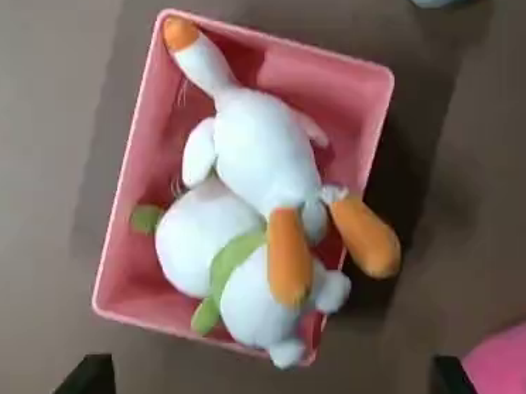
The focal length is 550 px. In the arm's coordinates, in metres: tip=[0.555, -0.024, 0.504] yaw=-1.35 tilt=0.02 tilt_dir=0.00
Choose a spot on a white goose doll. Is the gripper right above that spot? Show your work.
White goose doll: at (211, 235)
Spot straight below the gripper: (296, 189)
Gap right in the picture ≈ -0.087 m
Gap up in the picture ≈ -0.049 m
Picture right, in the arm's axes = (cos(yaw), sin(yaw)) = (cos(-1.35), sin(-1.35)) = (0.219, -0.976)
Picture up, in the arm's axes = (-sin(yaw), cos(yaw)) = (0.976, 0.219)
Move = gap right × picture right + gap up × picture up = -0.087 × (0.219, -0.976) + (-0.049) × (0.976, 0.219) = (-0.067, 0.074) m
Target = tip + move = (0.555, -0.024) + (-0.067, 0.074) = (0.488, 0.050) m
Distance to move = √((-0.067)² + 0.074²) = 0.100 m
Lined up (within 0.02 m)? 0.100 ≥ 0.02, so no
